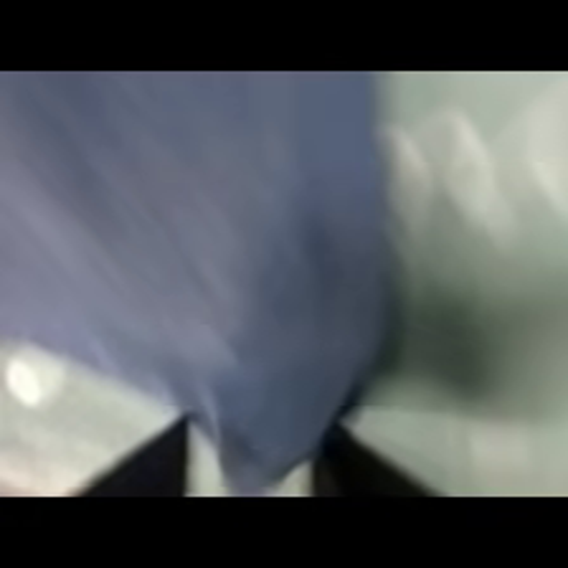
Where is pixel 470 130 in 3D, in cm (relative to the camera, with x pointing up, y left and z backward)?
(4.5, -5.5, -14.2)

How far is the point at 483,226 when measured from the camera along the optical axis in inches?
5.96

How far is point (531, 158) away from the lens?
13.9cm

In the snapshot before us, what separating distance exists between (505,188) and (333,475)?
85 mm

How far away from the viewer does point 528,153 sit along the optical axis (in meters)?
0.138

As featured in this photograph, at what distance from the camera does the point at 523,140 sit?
0.138 m

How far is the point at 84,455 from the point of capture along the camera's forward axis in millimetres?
337

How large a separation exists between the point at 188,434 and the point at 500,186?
10.8cm

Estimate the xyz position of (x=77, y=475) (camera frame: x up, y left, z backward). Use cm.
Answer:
(-10.0, 10.6, -36.4)

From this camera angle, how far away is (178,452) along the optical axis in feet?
0.520

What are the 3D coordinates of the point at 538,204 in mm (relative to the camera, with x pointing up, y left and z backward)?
(27, -71, -142)

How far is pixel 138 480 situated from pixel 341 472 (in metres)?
0.051

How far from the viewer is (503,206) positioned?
0.147 meters

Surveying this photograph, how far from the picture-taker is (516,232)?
0.147m

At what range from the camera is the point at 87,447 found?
0.330 m
